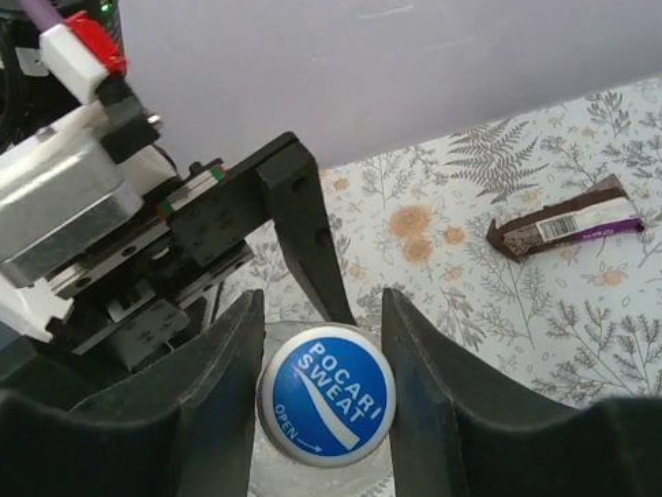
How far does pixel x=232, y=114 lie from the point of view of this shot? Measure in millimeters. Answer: About 670 millimeters.
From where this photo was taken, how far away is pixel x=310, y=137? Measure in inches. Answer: Approximately 27.2 inches.
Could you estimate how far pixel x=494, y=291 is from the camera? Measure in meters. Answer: 0.473 meters.
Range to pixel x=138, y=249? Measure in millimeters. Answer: Close to 207 millimeters.
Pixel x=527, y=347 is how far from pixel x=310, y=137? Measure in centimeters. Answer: Roughly 38.9 centimeters in a straight line.
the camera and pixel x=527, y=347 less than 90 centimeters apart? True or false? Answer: True.
